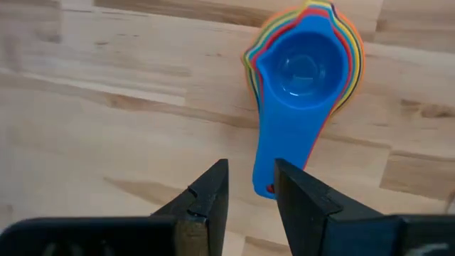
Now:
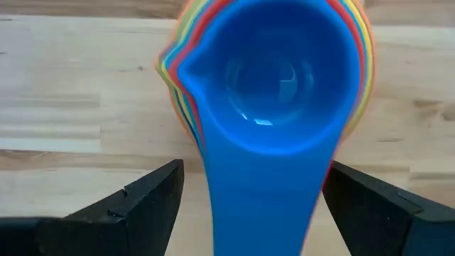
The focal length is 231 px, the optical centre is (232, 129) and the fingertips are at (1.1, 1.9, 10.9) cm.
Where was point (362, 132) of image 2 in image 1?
[361, 117]
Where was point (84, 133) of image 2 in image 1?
[175, 92]
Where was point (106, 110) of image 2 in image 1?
[192, 79]
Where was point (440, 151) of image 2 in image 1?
[415, 138]
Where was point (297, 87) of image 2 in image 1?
[316, 79]
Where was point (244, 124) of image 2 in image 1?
[285, 93]
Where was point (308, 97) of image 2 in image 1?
[321, 85]
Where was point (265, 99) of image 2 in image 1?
[298, 83]
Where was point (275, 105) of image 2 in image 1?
[303, 87]
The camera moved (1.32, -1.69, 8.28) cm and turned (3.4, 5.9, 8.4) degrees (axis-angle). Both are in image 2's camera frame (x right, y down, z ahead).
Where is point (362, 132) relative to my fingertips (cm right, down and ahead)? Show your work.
Match in image 1: (361, 117)
Lens distortion: small
Corrected for the turn = (361, 117) rotated by (-3.4, -5.9, -8.4) degrees = (329, 115)
Disparity in x = 329 - 362 = -33 px
Pixels from centre = 329 - 232 = 97 px
Depth = (focal length · move right - pixels from centre · move ahead) / disparity = (231 · 1.32 - 97 · 8.28) / (-33) = (304.92 - 803.16) / (-33) = -498.24 / (-33) = 15.1 cm
Right of the camera = (x - centre x) · depth / focal length = (362 - 232) · 15.1 / 231 = 8.5 cm
Down from the camera = (y - centre y) · depth / focal length = (132 - 129) · 15.1 / 231 = 0.2 cm
From the fingertips = (right, down, depth) - fingertips = (8.5, 0.2, 15.1) - (1.1, 1.9, 10.9) = (7.4, -1.7, 4.2) cm
If I closed now, would that point be between the fingertips? no
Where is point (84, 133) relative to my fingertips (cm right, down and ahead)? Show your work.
Match in image 1: (175, 92)
Lens distortion: small
Corrected for the turn = (175, 92) rotated by (-3.4, -5.9, -8.4) degrees = (146, 116)
Disparity in x = 146 - 84 = 62 px
Pixels from centre = 146 - 232 = -86 px
Depth = (focal length · move right - pixels from centre · move ahead) / disparity = (231 · 1.32 - (-86) · 8.28) / 62 = (304.92 - (-712.08)) / 62 = 1017 / 62 = 16.4 cm
Right of the camera = (x - centre x) · depth / focal length = (84 - 232) · 16.4 / 231 = -10.5 cm
Down from the camera = (y - centre y) · depth / focal length = (133 - 129) · 16.4 / 231 = 0.3 cm
From the fingertips = (right, down, depth) - fingertips = (-10.5, 0.3, 16.4) - (1.1, 1.9, 10.9) = (-11.6, -1.6, 5.5) cm
If I closed now, would that point be between the fingertips? no
